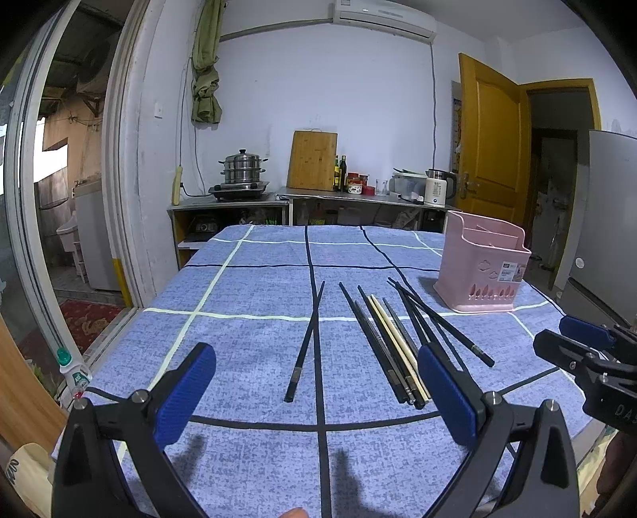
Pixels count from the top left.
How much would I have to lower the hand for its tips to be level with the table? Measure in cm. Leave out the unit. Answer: 9.4
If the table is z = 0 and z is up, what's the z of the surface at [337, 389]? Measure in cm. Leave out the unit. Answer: 0.0
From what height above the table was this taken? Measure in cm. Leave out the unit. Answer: 18.1
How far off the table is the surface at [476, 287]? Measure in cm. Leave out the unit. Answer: 4.0
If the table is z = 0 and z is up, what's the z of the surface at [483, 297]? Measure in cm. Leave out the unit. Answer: 2.2
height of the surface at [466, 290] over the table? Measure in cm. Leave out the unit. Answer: 3.4
